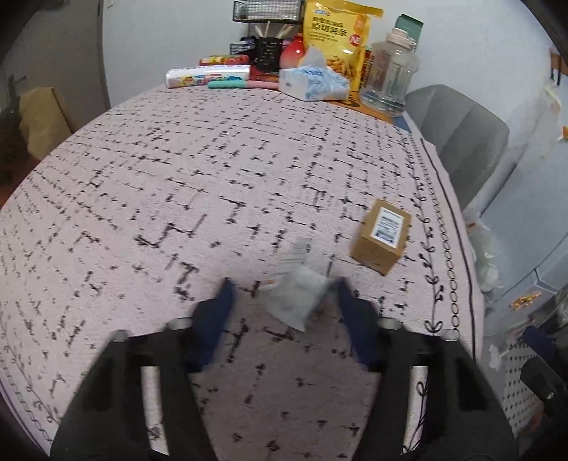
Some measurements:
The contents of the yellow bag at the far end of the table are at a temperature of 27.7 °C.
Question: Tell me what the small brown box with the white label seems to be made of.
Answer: It seems to be made of cardboard.

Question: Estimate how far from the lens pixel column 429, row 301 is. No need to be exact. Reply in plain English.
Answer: Relative to the camera, pixel column 429, row 301 sits at a depth of 14 centimeters.

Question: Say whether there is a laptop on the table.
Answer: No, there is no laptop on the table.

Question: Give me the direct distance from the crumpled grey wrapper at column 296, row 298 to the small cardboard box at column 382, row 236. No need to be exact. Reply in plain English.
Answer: The direct distance between the crumpled grey wrapper at column 296, row 298 and the small cardboard box at column 382, row 236 works out to 7 centimeters.

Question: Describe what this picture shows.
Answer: A dark two-fingered gripper reaches over a table with a patterned white cover, where a crumpled pale item and a small brown box lie, with assorted household items at the far end.

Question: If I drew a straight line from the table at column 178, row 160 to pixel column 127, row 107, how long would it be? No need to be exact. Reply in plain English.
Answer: The direct distance between the table at column 178, row 160 and pixel column 127, row 107 works out to 30 centimeters.

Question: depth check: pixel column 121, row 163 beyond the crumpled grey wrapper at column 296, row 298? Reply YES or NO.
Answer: YES.

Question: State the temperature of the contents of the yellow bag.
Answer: The contents of the yellow bag are at 27.7 °C.

